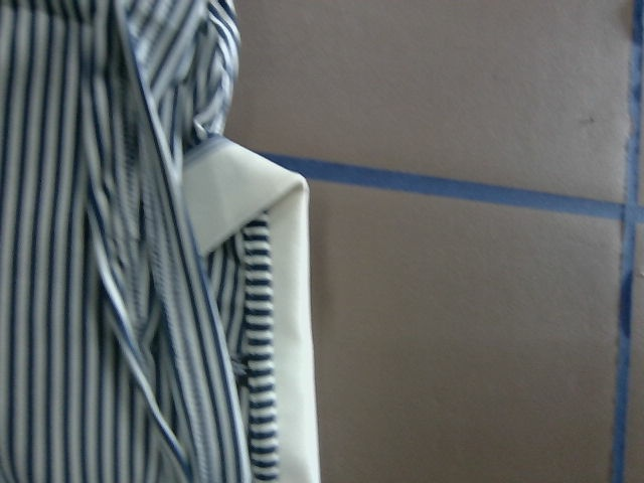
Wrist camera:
Question: In this picture, how far from the camera is the surface at (433, 173)? Reply in plain English.
Answer: It's about 0.248 metres away.

Question: The surface at (433, 173) from the surface at (352, 304), distance? Reply in plain English.
Answer: Close to 0.082 metres.

Question: Verify: the surface at (352, 304) has smaller depth from the camera than the surface at (166, 219). Reply YES or NO.
Answer: NO.

Question: Of the surface at (389, 51) and the surface at (136, 189), which lies nearer to the camera? Reply in plain English.
Answer: The surface at (136, 189) is nearer the lens.

Question: Along the viewing direction, how far away is the surface at (130, 240)? Reply in plain English.
Answer: 0.188 metres from the camera.

Question: How distant is the surface at (130, 240) from the surface at (570, 156)? Reply in plain English.
Answer: About 0.246 metres, straight-line.

Question: Depth of the surface at (570, 156) from the viewer? Reply in plain English.
Answer: 0.275 metres or so.

